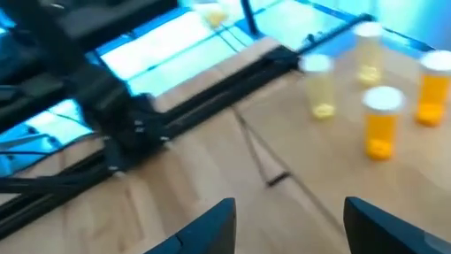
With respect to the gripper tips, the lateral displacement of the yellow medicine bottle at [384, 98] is 75 mm right.
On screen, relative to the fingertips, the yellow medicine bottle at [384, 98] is higher.
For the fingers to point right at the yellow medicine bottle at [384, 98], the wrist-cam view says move up.
